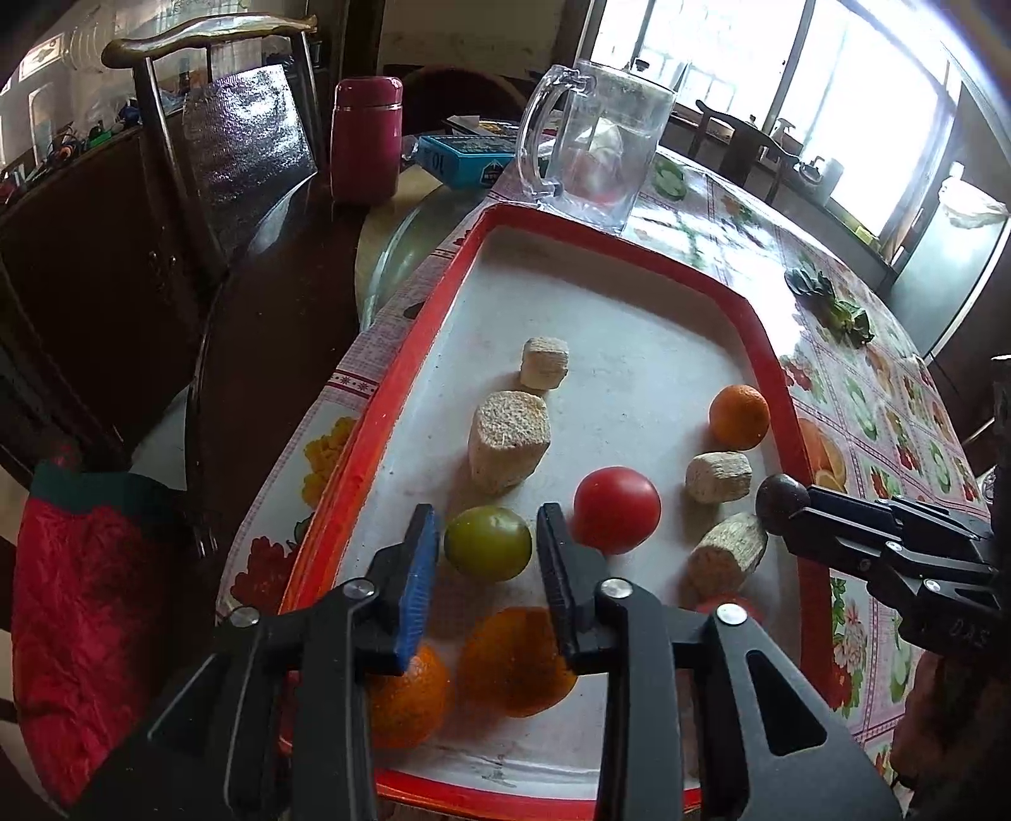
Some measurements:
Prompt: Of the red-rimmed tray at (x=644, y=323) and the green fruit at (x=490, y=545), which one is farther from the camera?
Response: red-rimmed tray

